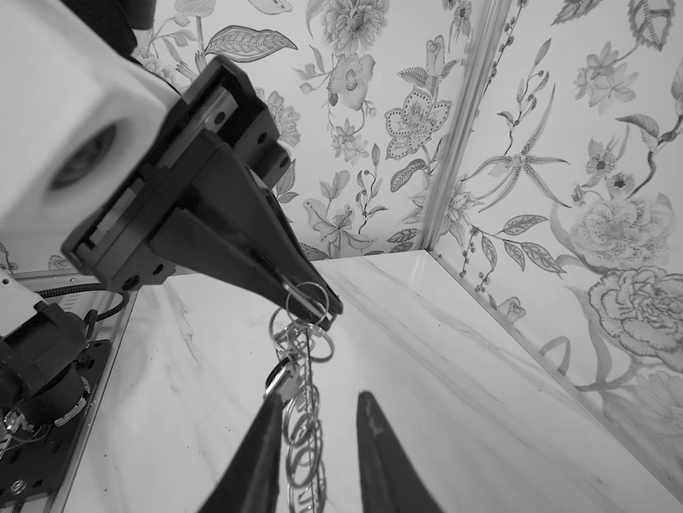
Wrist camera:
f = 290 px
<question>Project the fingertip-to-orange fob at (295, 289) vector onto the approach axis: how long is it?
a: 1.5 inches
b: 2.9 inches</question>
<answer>a</answer>
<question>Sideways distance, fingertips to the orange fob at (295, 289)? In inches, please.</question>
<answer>0.3 inches to the left</answer>
